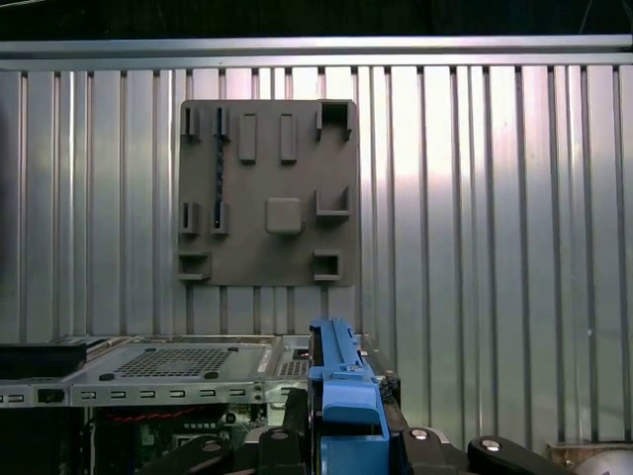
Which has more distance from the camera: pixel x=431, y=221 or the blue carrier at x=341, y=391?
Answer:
pixel x=431, y=221
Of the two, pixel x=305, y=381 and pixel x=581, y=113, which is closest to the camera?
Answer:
pixel x=305, y=381
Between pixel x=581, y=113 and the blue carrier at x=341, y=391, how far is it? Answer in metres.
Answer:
0.512 m
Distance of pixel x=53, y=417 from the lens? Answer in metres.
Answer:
0.433 m
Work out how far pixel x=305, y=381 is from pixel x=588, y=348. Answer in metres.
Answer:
0.375 m
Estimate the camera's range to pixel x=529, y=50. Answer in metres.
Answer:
0.470 m
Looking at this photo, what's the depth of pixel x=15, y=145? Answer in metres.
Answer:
0.461 m
